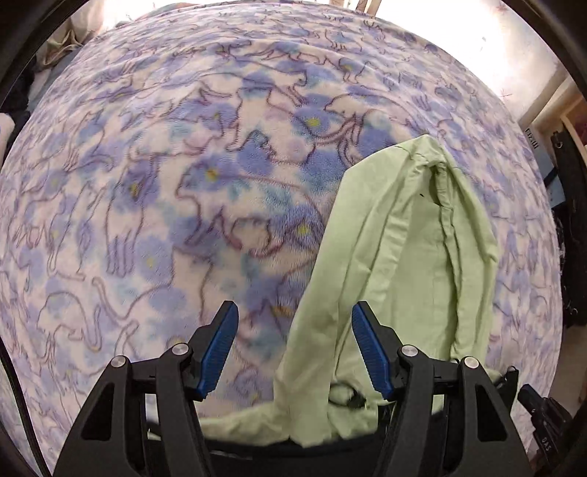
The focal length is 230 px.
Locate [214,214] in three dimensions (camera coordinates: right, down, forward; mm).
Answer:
(-61, -27, 171)

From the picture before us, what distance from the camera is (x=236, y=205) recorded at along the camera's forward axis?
0.172 metres

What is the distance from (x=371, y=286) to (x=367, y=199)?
2.74 inches

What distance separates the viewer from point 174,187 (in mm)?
163

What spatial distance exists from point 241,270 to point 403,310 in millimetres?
131

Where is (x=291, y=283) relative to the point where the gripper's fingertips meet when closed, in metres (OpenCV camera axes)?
(0.000, -0.007, 0.047)

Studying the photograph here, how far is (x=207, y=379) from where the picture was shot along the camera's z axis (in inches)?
2.58

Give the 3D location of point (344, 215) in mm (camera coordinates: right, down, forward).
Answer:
(40, -25, 168)

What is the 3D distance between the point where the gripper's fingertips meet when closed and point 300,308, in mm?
21

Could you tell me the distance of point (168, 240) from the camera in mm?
168

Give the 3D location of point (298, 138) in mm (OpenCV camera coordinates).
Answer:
(6, -96, 180)

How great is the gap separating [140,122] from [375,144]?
247mm

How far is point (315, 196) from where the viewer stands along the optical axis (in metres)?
0.176

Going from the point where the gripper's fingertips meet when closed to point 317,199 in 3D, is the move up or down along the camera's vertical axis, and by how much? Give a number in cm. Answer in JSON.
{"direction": "up", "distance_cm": 7.3}

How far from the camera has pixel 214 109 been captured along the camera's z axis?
18.2 cm

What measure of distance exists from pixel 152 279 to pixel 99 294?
6.5cm

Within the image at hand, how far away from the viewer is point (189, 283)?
0.168 m

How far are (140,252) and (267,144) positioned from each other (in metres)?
0.143

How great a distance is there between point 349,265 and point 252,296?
0.258 ft

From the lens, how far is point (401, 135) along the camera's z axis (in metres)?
0.198

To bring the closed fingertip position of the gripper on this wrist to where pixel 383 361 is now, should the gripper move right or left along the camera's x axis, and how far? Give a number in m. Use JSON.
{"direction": "right", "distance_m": 0.033}

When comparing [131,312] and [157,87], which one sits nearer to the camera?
[131,312]

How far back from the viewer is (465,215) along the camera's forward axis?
18.9 centimetres

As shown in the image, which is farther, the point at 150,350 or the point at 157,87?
the point at 157,87
